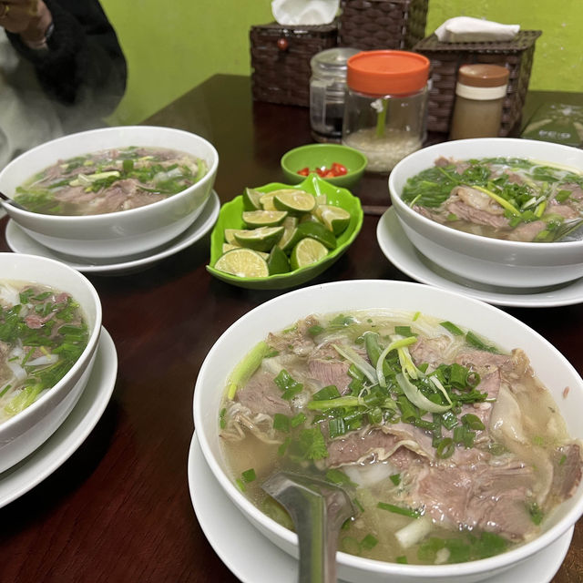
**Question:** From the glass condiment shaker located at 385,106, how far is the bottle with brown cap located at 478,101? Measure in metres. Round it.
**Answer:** ~0.10 m

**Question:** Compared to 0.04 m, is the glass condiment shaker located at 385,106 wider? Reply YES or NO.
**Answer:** YES

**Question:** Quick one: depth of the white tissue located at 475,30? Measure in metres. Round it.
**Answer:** ~0.92 m

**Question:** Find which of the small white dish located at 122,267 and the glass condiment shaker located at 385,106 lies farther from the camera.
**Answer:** the glass condiment shaker

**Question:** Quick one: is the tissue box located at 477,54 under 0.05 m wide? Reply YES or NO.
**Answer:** NO

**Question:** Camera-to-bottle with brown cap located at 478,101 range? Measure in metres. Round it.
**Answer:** ~0.90 m

